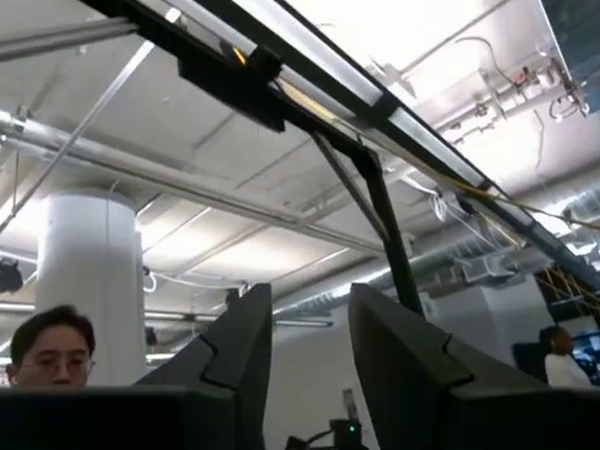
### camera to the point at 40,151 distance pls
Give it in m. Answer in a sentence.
The camera is separated from the point at 40,151 by 2.441 m.

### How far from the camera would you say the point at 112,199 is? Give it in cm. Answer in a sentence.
In this image, the depth of the point at 112,199 is roughly 332.2 cm.

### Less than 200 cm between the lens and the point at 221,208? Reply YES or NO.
NO

